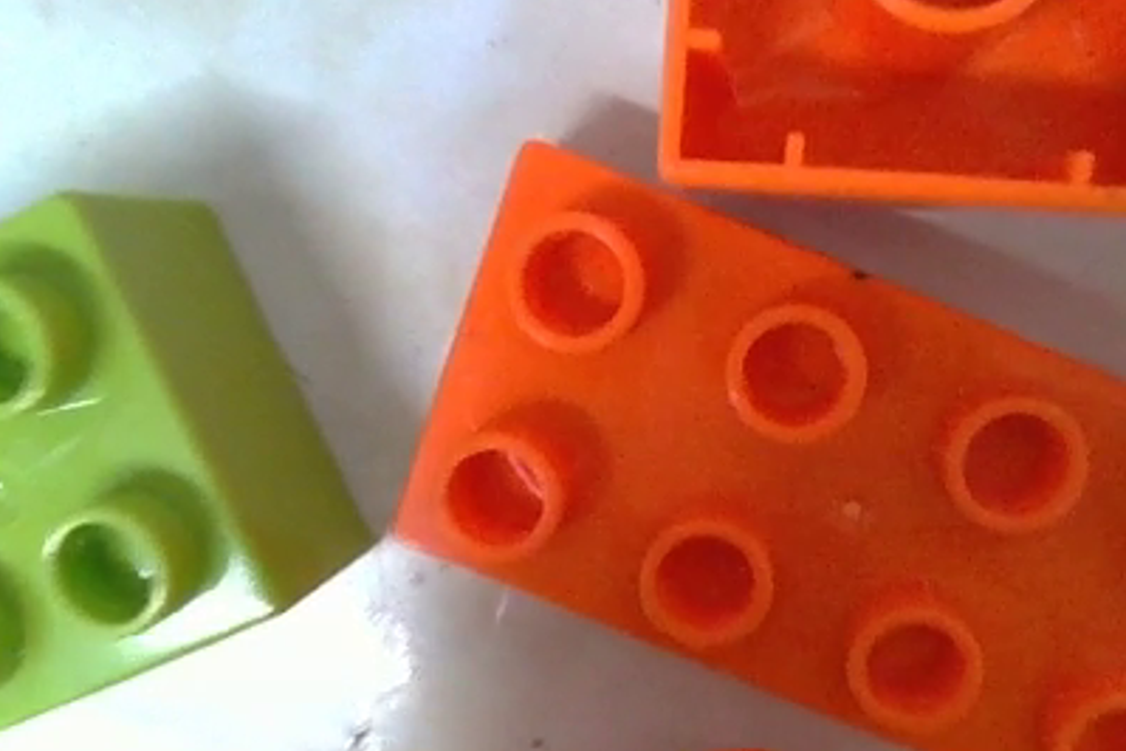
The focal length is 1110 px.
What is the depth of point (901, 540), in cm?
7.9
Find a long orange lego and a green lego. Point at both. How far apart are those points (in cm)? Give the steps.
Long orange lego: at (709, 439), depth ≈ 7.9 cm
Green lego: at (57, 472), depth ≈ 7.6 cm
Difference in the image plane ≈ 4.5 cm
Depth difference = 7.9 - 7.6 = 0.3 cm
Total distance = √(difference in the image plane² + depth difference²) = √(4.5² + 0.3²) = 4.5 cm
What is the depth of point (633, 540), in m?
0.081
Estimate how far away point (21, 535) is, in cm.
7.7
